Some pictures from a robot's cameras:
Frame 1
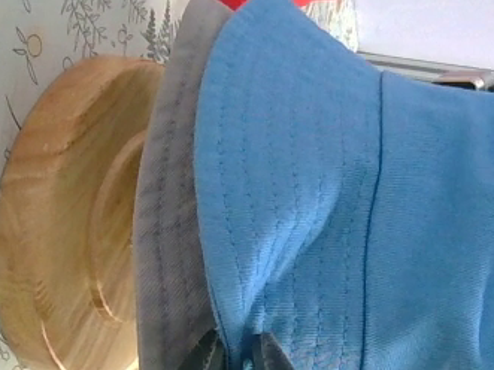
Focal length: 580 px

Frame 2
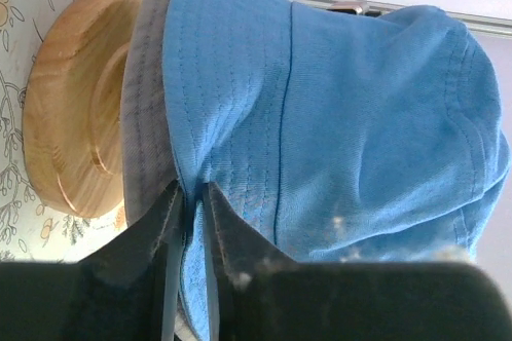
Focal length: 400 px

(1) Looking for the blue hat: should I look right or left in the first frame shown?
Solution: right
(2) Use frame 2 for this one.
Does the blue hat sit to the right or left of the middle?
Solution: right
